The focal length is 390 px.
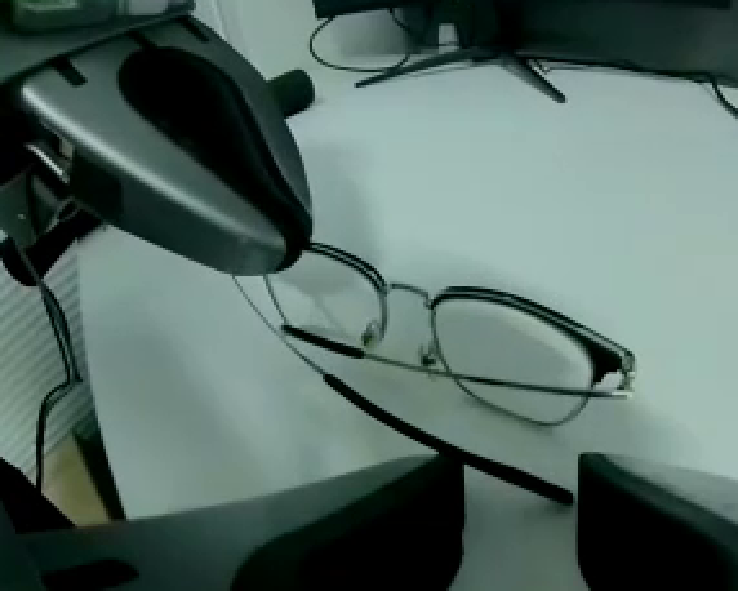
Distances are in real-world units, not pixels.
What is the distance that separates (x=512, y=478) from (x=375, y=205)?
208 millimetres

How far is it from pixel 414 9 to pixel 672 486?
0.651 metres

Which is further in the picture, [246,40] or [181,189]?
[246,40]

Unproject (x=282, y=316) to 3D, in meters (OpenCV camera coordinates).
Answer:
(-0.046, 0.011, 0.220)

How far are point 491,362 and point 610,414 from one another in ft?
0.169

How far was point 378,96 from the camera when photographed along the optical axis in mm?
499

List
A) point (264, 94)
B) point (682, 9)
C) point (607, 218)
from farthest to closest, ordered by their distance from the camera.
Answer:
1. point (682, 9)
2. point (607, 218)
3. point (264, 94)

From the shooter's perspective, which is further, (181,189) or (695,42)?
(695,42)

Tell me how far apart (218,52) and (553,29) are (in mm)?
481

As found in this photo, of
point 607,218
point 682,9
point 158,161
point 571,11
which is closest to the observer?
point 158,161

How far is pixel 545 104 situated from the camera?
34.3cm

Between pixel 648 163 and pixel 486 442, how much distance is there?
23.1 centimetres

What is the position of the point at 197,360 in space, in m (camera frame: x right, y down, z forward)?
(-0.092, 0.034, 0.217)

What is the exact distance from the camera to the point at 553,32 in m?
0.427

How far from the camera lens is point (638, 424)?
0.360 feet

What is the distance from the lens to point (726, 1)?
0.618 ft

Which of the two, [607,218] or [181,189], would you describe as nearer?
[181,189]

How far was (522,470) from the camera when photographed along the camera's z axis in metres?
0.117

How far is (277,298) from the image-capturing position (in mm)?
234

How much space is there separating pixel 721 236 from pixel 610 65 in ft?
1.270

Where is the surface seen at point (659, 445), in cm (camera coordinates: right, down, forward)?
(9.1, 5.3, 10.2)

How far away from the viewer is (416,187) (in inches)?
11.09

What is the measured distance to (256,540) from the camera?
6.3 centimetres
